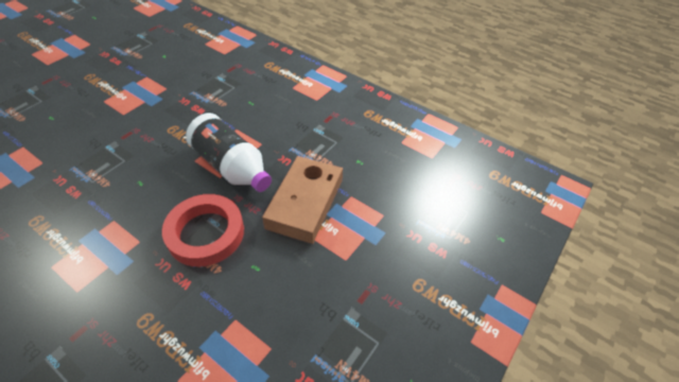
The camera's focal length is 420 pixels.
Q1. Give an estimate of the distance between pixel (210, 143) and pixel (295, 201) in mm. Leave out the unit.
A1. 167

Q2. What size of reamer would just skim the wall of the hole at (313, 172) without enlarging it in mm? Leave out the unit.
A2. 31

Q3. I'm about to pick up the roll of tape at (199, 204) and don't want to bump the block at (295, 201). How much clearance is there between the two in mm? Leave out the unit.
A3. 31

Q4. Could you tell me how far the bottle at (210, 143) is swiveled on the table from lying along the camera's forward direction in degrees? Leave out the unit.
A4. 47

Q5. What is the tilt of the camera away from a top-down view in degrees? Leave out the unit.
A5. 40

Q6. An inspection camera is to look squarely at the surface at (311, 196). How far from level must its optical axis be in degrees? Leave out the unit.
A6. 90

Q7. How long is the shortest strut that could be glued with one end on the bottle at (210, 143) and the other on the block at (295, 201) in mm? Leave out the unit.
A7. 17

